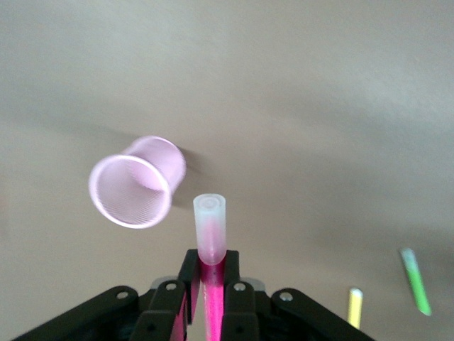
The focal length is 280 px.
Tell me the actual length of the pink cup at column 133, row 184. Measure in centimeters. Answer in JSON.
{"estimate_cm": 12}
